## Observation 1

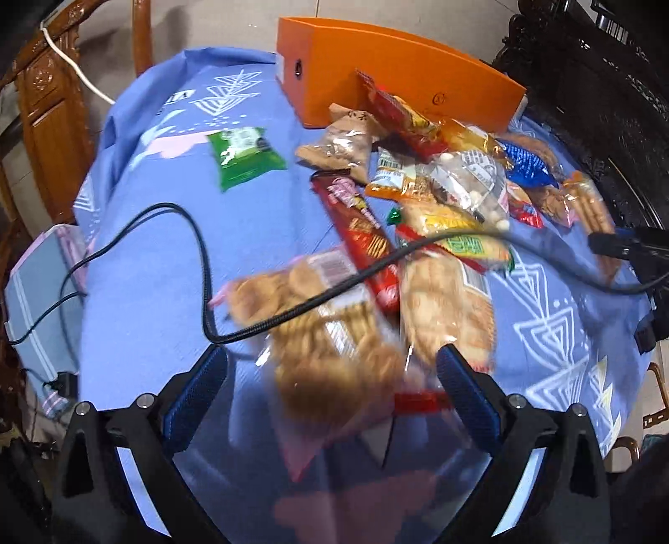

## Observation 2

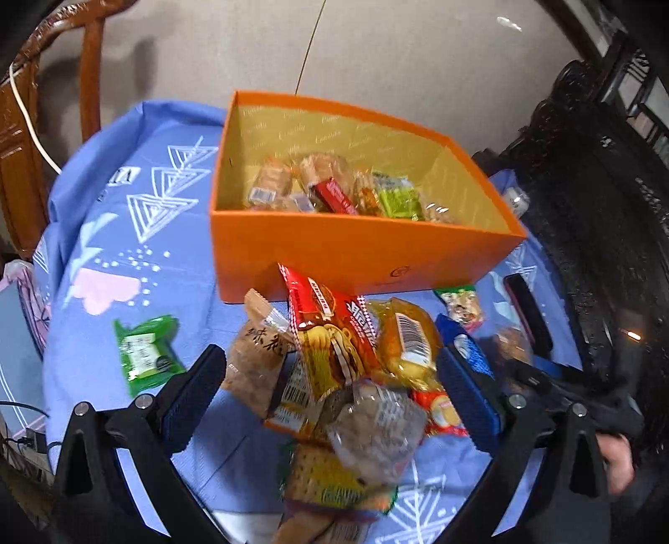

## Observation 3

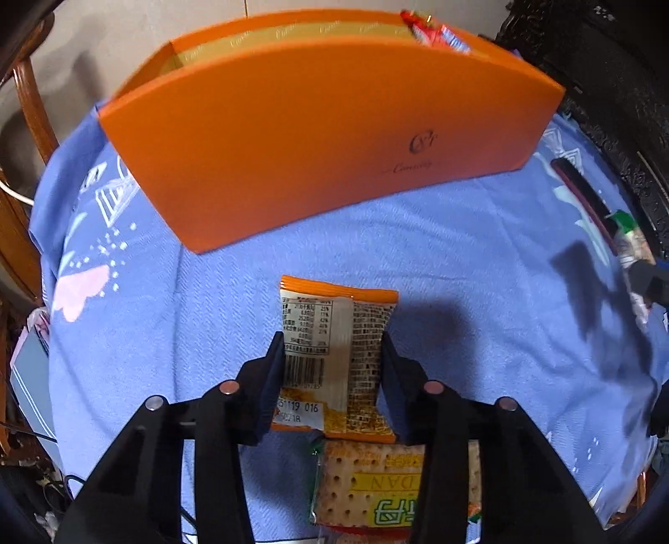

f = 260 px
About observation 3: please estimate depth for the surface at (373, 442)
101 millimeters

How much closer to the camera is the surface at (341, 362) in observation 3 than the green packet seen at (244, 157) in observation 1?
67 millimeters

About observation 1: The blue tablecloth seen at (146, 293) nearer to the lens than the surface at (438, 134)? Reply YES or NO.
YES

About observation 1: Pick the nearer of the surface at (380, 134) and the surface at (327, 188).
the surface at (327, 188)

